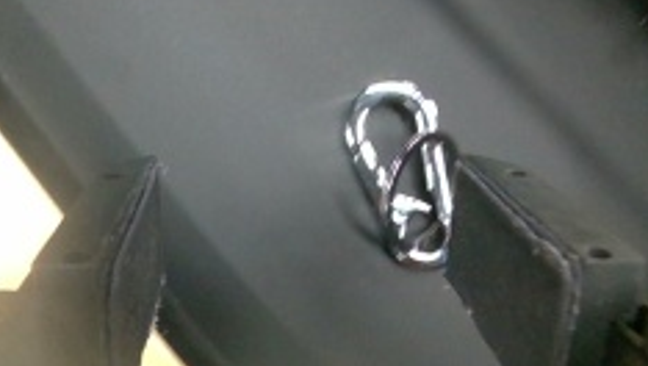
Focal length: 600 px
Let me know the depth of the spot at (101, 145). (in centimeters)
about 15.2 centimeters
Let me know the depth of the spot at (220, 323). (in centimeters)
about 15.5 centimeters
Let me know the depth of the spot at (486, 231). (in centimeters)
about 9.6 centimeters
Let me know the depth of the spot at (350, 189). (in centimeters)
about 16.1 centimeters
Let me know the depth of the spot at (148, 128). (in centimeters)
about 15.4 centimeters
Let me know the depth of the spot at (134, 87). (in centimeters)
about 15.4 centimeters
